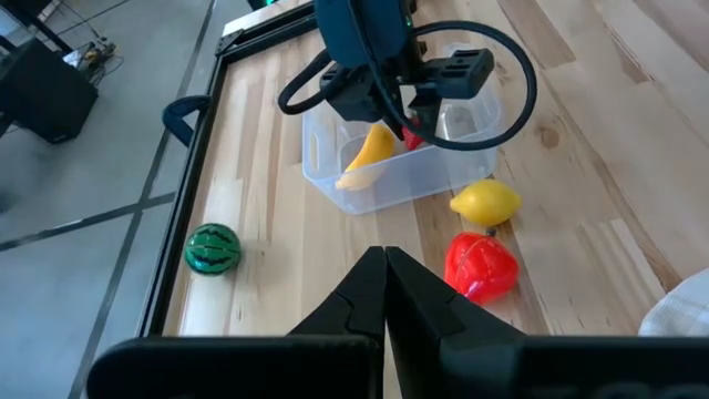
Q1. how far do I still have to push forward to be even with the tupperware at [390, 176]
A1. 24.9cm

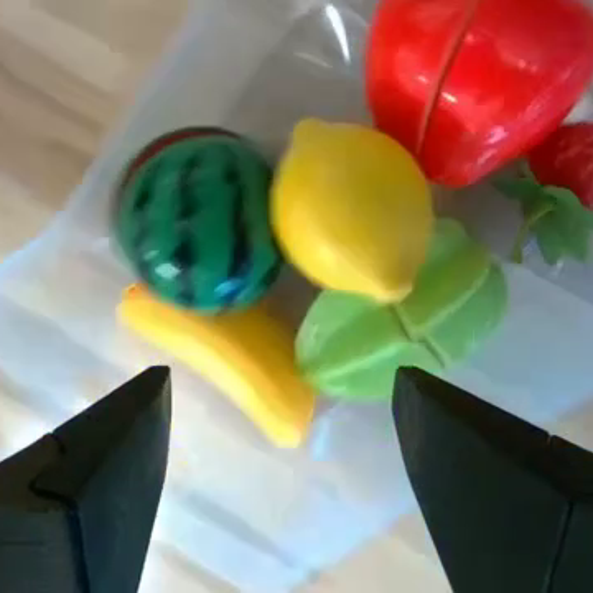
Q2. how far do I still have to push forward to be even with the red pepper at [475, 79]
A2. 4.1cm

